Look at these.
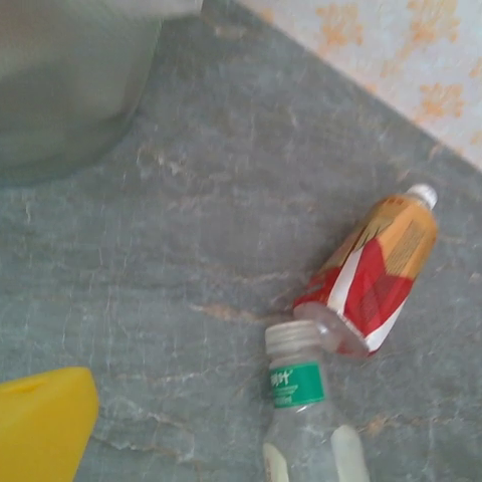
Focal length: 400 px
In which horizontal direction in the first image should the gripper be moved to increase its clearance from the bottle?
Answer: left
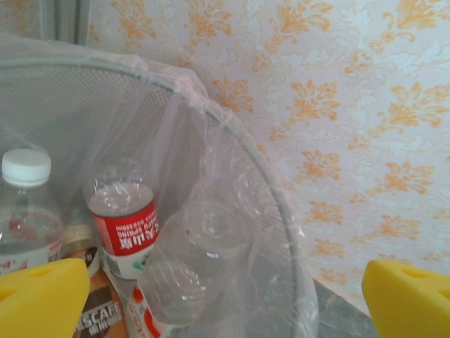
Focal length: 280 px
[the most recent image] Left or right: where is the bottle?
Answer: left
